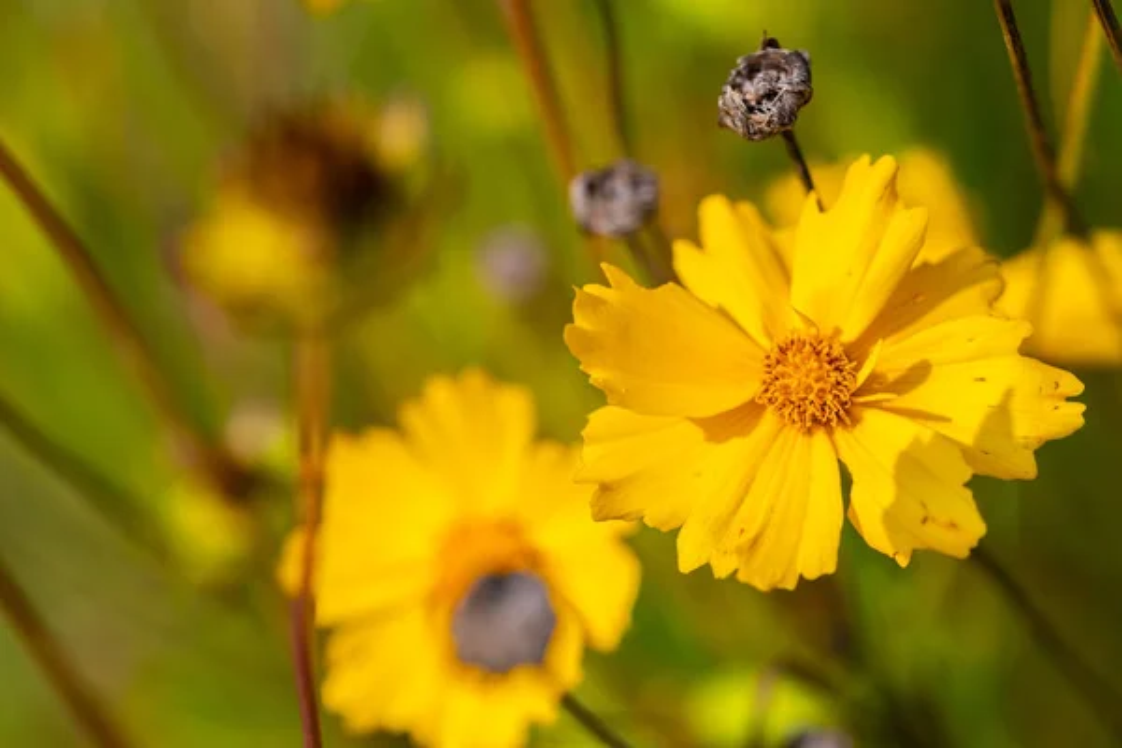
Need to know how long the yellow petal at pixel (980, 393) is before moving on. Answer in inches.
0.7 inches

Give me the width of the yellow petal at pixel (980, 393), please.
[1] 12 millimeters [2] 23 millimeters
[1] 12 millimeters

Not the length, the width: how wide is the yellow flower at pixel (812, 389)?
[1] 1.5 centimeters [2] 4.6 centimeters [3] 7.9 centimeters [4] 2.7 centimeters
[2] 4.6 centimeters

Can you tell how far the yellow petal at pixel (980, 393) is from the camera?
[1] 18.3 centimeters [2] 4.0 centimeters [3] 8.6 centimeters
[1] 18.3 centimeters

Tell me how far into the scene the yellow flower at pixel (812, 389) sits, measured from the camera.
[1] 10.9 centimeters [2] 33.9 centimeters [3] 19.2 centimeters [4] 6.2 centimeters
[3] 19.2 centimeters

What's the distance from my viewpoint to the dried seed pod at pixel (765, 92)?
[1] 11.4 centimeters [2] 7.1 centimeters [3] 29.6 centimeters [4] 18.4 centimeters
[4] 18.4 centimeters

